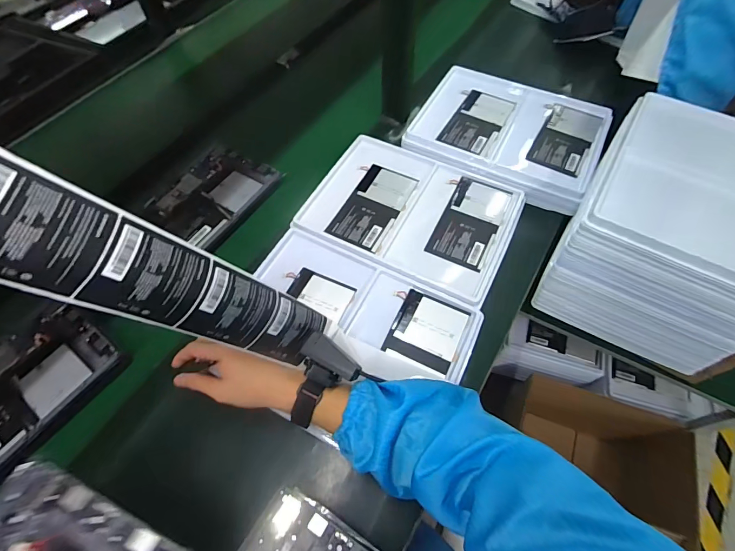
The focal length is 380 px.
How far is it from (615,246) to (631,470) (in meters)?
0.855

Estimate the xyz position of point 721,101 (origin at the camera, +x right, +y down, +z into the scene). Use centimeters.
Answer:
(66.6, -32.7, 71.4)

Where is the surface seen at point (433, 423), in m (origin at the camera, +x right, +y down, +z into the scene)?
(0.070, 0.157, 0.402)

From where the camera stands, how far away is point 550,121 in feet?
2.266

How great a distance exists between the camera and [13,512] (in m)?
0.319

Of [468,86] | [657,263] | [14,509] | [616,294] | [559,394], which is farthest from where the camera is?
[559,394]

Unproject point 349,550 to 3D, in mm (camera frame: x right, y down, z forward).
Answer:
(-18, 275, 380)

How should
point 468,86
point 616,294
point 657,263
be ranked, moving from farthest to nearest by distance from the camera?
point 468,86
point 616,294
point 657,263

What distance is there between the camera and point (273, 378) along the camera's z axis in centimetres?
42.3

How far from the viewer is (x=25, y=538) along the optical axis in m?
0.312

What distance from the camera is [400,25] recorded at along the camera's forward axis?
23.99 inches

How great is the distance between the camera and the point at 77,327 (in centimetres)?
53.5

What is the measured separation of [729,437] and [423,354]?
1175 millimetres

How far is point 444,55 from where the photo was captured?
894mm

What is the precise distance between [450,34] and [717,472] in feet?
4.610

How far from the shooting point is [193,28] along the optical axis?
1.007m

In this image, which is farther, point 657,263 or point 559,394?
point 559,394

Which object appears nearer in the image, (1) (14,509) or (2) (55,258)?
(2) (55,258)

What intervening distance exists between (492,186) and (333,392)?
44.0 cm

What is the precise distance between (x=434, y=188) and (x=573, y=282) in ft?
0.863

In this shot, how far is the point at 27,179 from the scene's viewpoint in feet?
0.807

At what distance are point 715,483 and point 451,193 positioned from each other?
119.9 cm

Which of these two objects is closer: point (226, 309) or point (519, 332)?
point (226, 309)
